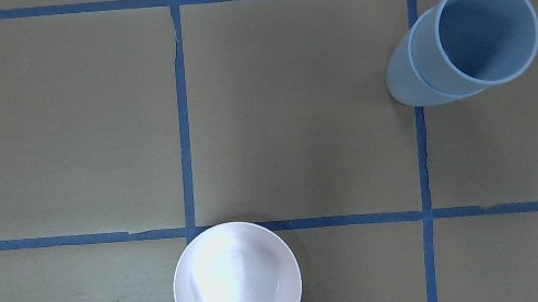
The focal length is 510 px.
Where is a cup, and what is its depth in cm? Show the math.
Pixel: (471, 43)
Endpoints: (389, 68), (535, 12)
Span in the image = √((535 − 389)² + (68 − 12)²) = 156 px
Physical span ≈ 13.0 cm
Depth = focal length × physical span / span in the image = 510 × 13.0 / 156 = 42.5 cm
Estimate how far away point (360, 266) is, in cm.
51.3
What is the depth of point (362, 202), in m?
0.514
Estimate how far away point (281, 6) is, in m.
0.520
